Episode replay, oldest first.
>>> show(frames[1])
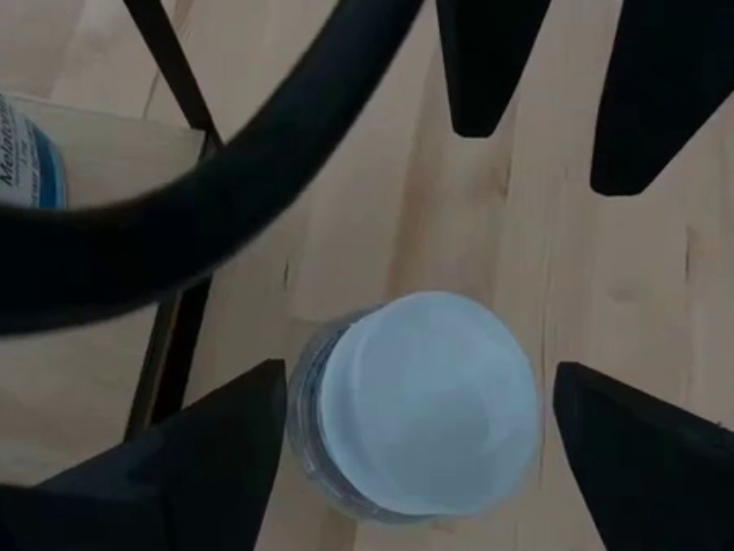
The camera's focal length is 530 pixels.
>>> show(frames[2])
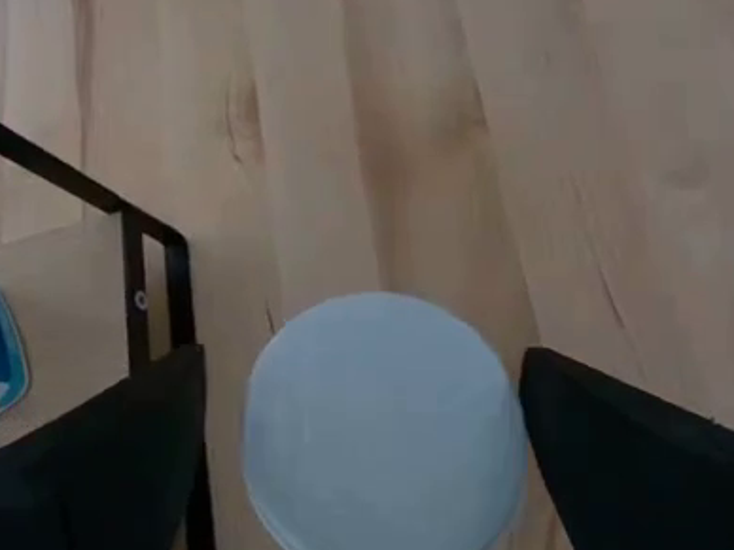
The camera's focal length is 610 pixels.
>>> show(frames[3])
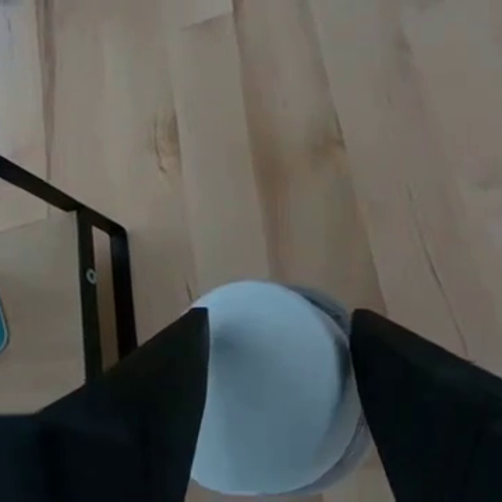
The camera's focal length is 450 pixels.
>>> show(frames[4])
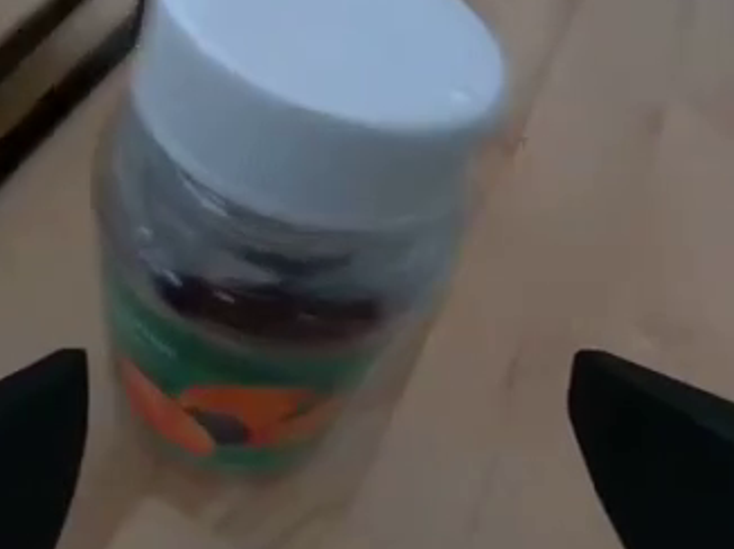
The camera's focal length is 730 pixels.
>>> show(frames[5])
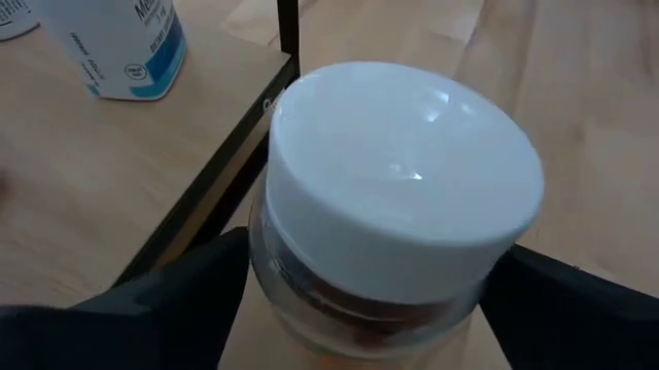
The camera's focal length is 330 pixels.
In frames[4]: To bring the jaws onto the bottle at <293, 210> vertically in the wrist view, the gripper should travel 3cm up.
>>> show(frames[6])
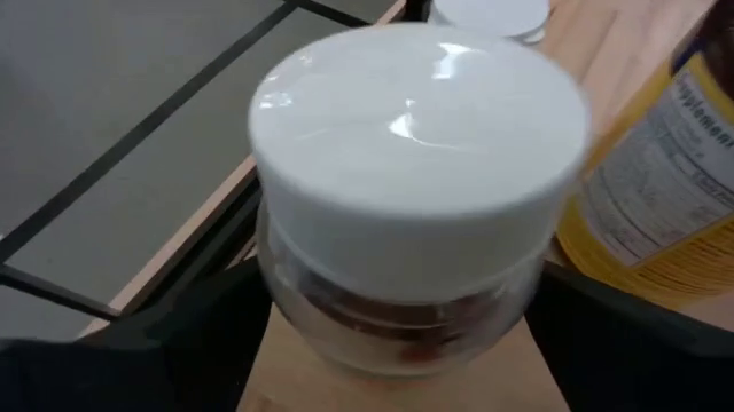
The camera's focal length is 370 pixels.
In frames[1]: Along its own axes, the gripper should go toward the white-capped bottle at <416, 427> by 0cm to the left and 1cm down.
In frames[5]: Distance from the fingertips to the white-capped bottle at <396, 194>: 5cm.
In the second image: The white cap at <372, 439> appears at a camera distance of 10cm.
